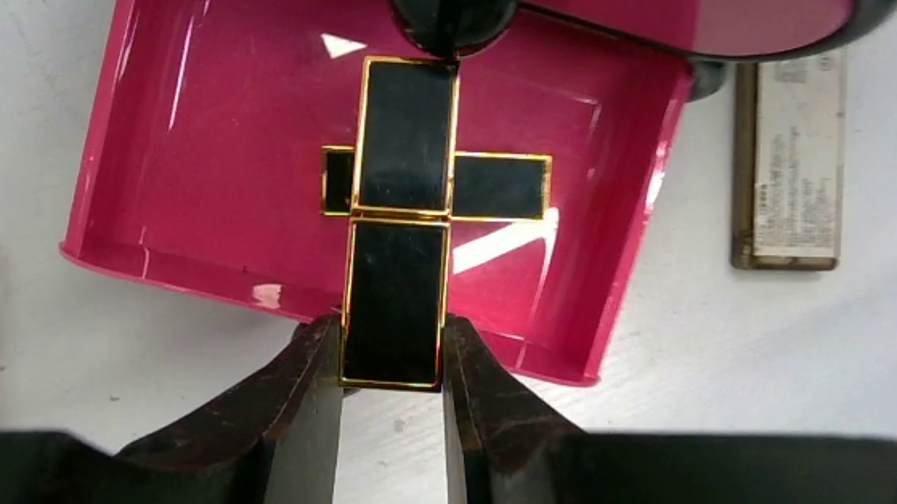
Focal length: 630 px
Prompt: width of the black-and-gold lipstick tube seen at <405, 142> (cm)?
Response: ~2.2cm.

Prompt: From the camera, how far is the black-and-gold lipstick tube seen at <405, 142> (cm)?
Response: ~14.0cm.

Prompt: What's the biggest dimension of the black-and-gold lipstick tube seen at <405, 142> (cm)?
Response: ~7.4cm.

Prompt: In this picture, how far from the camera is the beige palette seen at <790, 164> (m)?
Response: ~0.306m.

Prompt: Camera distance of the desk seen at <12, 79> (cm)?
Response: ~26.4cm.

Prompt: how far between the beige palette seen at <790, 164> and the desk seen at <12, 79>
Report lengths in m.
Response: ~0.358m.

